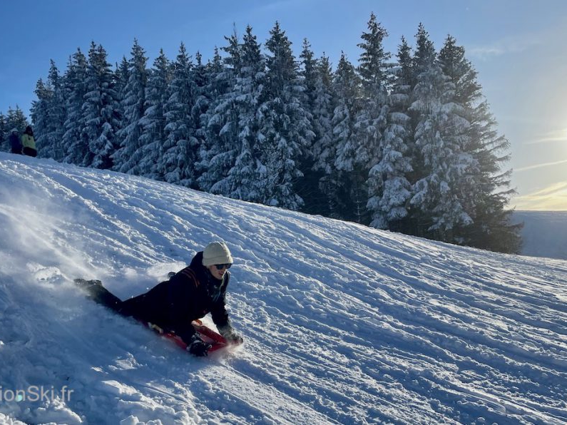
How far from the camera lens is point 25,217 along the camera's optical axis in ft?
21.3

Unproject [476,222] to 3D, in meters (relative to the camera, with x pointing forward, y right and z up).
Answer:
(23.86, 11.24, -0.60)

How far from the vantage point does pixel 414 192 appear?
23.6 meters

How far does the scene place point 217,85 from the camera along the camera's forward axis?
32097 mm

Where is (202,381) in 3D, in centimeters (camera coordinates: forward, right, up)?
(395, -76, -159)

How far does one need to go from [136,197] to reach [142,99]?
27.2 meters

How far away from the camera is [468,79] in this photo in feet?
80.7

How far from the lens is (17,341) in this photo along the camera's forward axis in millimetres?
3701

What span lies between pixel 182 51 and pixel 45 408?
32.0 meters

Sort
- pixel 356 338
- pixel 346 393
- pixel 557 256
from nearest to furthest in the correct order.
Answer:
pixel 346 393 → pixel 356 338 → pixel 557 256

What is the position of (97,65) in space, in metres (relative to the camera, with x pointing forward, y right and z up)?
(37.10, -16.25, 12.89)

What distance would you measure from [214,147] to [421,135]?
1385 cm

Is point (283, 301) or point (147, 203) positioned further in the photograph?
point (147, 203)

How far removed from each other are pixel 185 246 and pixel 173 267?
1.33m

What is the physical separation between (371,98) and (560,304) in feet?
68.0

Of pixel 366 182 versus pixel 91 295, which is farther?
pixel 366 182

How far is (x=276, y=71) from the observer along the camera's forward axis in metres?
27.6

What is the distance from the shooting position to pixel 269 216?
11.5 metres

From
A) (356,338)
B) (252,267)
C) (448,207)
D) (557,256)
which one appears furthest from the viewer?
(557,256)

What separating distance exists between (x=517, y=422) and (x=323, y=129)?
27.5 meters

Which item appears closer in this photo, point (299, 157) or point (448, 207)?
point (448, 207)

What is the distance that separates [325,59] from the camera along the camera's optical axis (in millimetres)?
34326

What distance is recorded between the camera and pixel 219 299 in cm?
473
